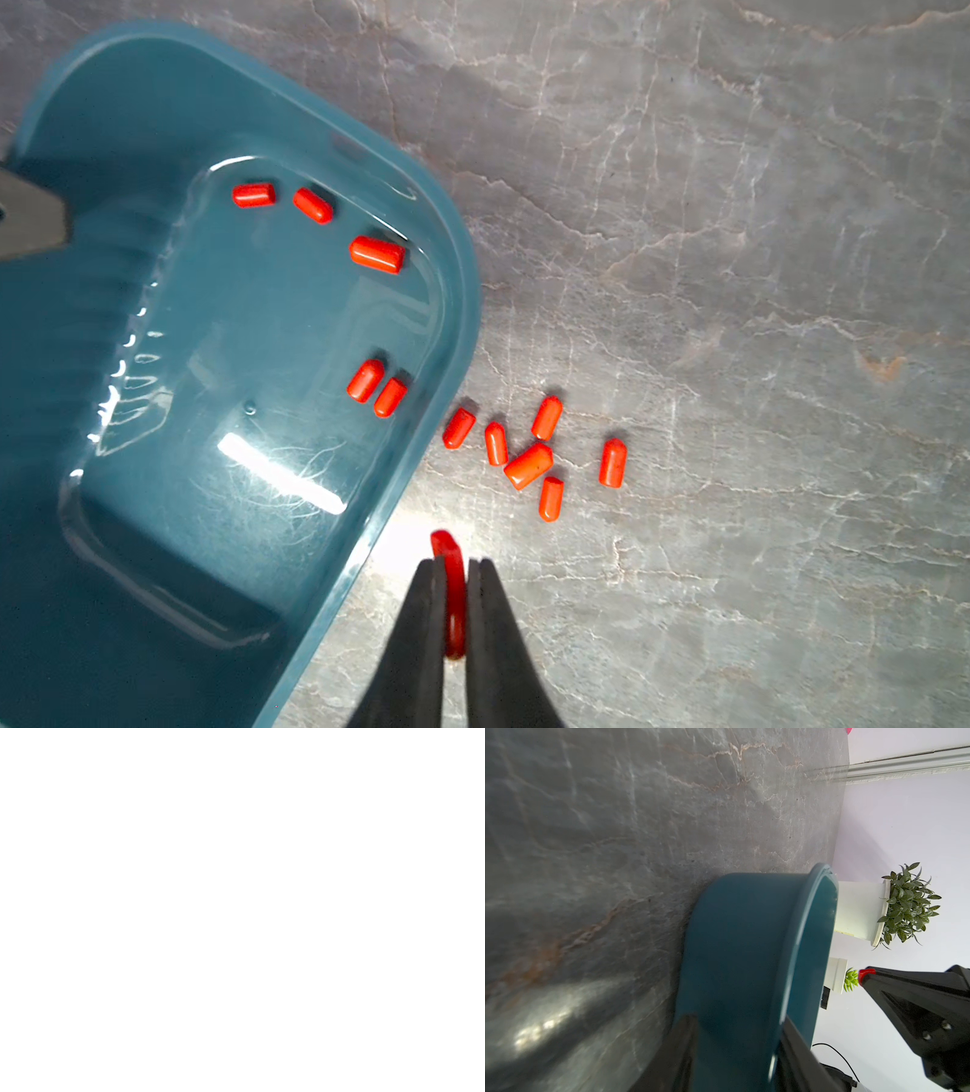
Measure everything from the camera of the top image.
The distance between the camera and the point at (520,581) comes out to 201 mm.
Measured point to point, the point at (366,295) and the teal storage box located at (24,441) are 165 mm apart.
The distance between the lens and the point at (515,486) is 190 mm.
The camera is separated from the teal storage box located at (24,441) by 165 mm.
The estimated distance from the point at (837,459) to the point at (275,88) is 262 mm.
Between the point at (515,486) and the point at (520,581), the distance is 47 mm.
